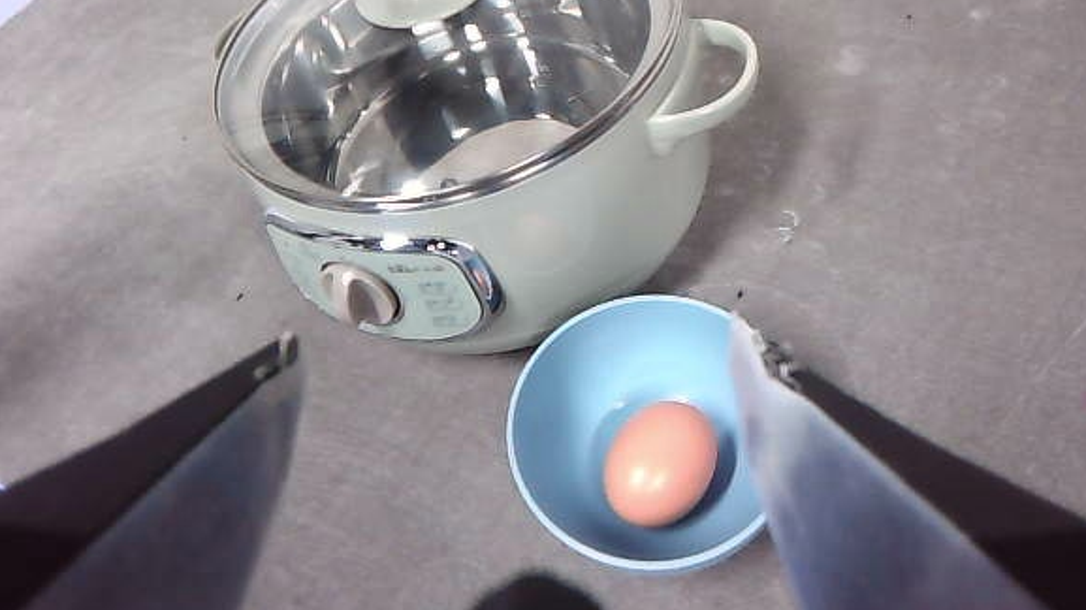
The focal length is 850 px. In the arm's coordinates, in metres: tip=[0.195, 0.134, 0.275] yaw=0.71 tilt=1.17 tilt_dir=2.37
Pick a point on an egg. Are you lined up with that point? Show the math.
Egg: pixel (659, 460)
Where the gripper would land if lowered straight down: below the picture
Gap right in the picture ≈ 0.015 m
Gap up in the picture ≈ 0.096 m
Picture right, in the arm's axes = (cos(yaw), sin(yaw)) = (cos(0.71), sin(0.71)) = (0.758, 0.652)
Picture up, in the arm's axes = (-sin(yaw), cos(yaw)) = (-0.652, 0.758)
Move = gap right * picture right + gap up * picture up = 0.015 * (0.758, 0.652) + 0.096 * (-0.652, 0.758) = (-0.051, 0.083) m
New position = tip + move = (0.195, 0.134) + (-0.051, 0.083) = (0.144, 0.217) m
Distance to move = sqrt((-0.051)^2 + 0.083^2) = 0.097 m
Lined up (within 0.02 m)? 0.097 >= 0.02, so no
